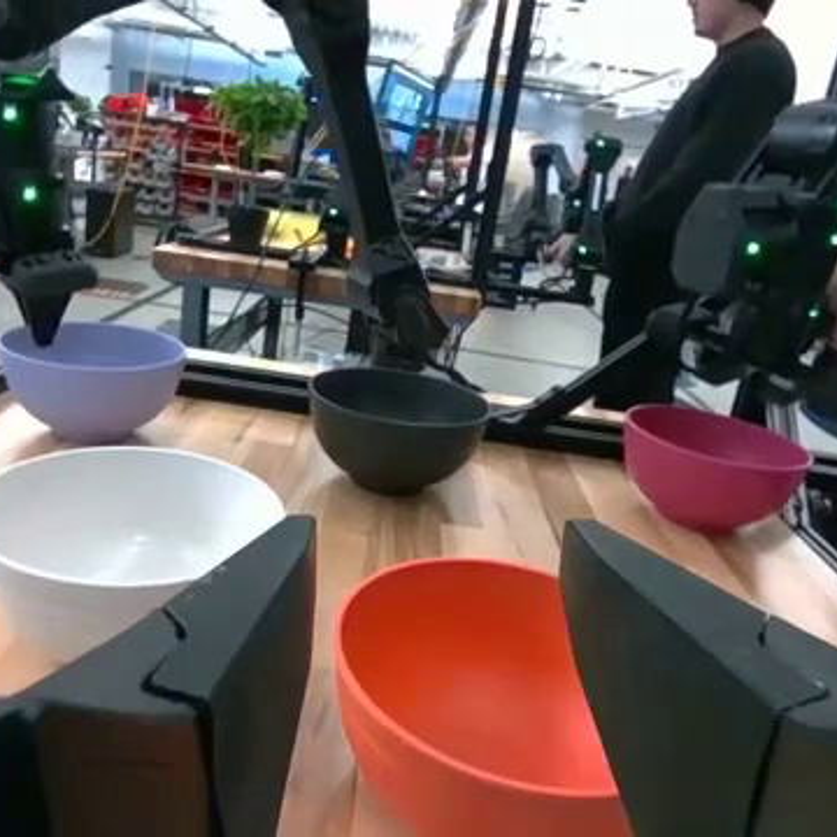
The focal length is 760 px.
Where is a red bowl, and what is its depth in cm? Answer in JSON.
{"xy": [717, 468], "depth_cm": 58.1}
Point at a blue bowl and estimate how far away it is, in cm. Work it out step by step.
Pixel: (91, 382)
Edge pixels: (8, 383), (177, 383)
Size in the image = 177 - 8 = 169 px
Real size ~ 12.9 cm
Depth = focal length * real size / size in the image = 760 * 12.9 / 169 = 58.0 cm
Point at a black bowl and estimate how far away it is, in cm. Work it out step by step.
Pixel: (391, 454)
Edge pixels: (313, 414), (474, 450)
Size in the image = sqrt((474 - 313)**2 + (450 - 414)**2) = 165 px
Real size ~ 12.8 cm
Depth = focal length * real size / size in the image = 760 * 12.8 / 165 = 59.0 cm
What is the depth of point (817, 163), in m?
0.487
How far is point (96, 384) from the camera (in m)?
0.582
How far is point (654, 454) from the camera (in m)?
0.610
